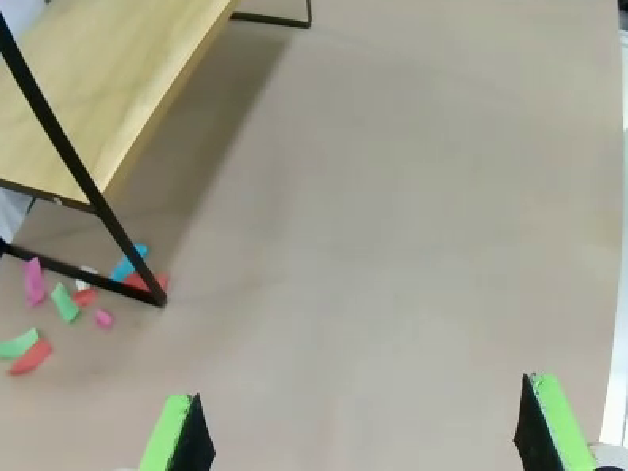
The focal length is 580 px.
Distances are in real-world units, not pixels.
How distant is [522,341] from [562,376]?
46 mm

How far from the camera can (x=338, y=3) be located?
0.720 m

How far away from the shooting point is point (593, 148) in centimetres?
56.9

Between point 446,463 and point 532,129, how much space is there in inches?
14.30

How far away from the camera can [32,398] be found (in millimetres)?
467

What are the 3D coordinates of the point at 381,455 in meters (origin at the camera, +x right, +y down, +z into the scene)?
(0.052, 0.172, 0.427)

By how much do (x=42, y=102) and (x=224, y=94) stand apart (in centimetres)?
36.9

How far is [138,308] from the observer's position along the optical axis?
50.8cm

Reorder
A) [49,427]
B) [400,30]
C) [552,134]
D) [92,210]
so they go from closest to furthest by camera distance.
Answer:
[92,210] < [49,427] < [552,134] < [400,30]

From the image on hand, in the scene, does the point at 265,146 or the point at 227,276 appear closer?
the point at 227,276

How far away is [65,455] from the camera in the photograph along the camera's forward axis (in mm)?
438

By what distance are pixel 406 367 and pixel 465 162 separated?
0.225 m

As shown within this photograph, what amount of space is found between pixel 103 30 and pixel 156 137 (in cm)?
16.2

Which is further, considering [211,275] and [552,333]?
[211,275]

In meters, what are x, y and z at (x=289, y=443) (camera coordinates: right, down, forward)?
(-0.020, 0.164, 0.437)

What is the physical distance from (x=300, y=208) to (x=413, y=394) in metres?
0.207

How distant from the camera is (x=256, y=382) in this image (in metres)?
0.465

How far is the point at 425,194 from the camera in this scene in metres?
0.551

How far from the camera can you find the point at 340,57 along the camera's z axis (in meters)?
0.662

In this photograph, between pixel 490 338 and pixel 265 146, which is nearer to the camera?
pixel 490 338

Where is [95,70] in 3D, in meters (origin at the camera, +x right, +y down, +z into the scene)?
(-0.182, -0.137, 0.445)

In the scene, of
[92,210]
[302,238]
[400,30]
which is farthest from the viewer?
[400,30]

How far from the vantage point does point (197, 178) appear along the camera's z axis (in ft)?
1.908
